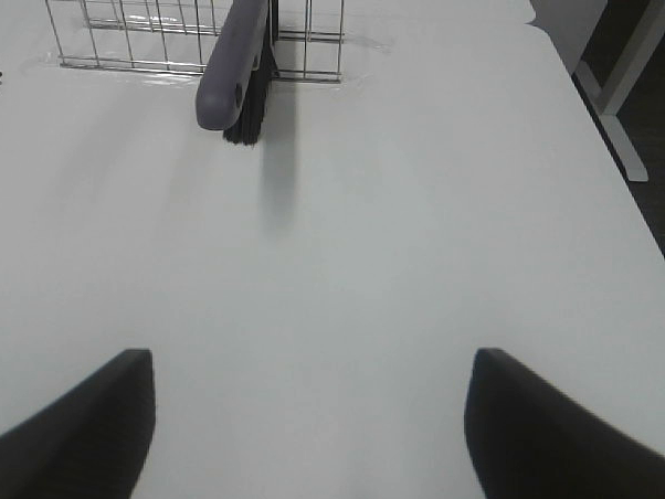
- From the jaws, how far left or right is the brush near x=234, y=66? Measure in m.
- 0.046 m left.
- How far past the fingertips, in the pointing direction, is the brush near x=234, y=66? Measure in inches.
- 11.7 in ahead.
